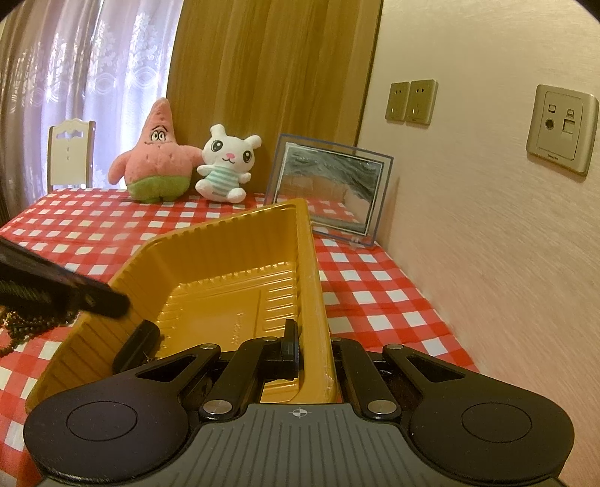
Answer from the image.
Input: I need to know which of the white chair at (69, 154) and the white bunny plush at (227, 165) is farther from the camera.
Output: Given the white chair at (69, 154) and the white bunny plush at (227, 165), the farther one from the lens is the white chair.
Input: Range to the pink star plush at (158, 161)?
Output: The pink star plush at (158, 161) is at a depth of 51.5 cm.
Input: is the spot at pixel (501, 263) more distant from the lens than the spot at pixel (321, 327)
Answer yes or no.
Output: Yes.
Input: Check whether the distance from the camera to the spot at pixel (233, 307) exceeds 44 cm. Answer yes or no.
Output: No.
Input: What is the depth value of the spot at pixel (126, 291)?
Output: The range from the camera to the spot at pixel (126, 291) is 22.8 cm.
